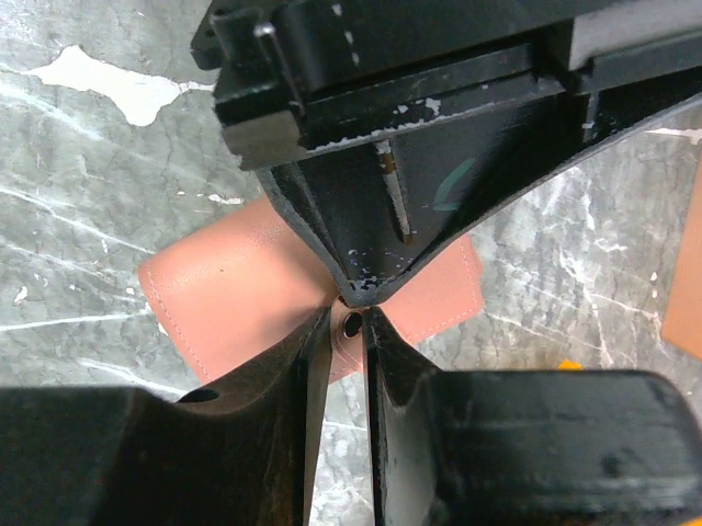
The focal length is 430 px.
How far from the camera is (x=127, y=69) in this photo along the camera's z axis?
128mm

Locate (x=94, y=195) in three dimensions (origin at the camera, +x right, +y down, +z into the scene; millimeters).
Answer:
(-85, -21, 137)

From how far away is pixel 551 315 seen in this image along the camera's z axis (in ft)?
0.675

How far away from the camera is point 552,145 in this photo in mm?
88

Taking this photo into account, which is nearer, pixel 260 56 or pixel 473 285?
pixel 260 56

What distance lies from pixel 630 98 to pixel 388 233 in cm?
6.0

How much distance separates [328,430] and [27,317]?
0.125 meters

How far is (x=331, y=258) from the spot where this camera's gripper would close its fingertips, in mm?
40

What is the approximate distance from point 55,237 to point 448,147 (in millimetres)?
128

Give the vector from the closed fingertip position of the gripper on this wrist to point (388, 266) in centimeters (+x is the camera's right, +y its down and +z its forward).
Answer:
(1.2, -1.5, -2.4)

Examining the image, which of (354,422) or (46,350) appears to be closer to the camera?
(46,350)

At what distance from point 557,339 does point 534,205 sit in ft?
0.242

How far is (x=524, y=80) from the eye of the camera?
65 mm

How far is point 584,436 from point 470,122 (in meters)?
0.072

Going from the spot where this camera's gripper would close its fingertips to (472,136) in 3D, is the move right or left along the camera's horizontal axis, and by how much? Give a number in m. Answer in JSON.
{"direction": "right", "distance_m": 0.027}

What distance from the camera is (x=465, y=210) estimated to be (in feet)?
0.353

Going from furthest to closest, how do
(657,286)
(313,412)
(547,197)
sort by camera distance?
1. (657,286)
2. (547,197)
3. (313,412)

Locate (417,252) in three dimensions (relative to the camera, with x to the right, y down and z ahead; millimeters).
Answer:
(16, -2, 121)

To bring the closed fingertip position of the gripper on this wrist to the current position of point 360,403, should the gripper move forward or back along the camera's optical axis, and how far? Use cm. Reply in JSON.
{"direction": "forward", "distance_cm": 4.5}

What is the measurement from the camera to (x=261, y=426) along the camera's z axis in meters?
0.058

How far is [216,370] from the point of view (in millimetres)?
148

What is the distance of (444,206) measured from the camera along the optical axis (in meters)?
0.107

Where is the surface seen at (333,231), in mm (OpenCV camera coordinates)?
(-7, -7, 112)

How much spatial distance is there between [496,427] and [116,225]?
0.145 m

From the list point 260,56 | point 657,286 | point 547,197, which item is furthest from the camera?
point 657,286

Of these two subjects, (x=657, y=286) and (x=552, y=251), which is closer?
(x=552, y=251)

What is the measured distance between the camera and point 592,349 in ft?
0.728
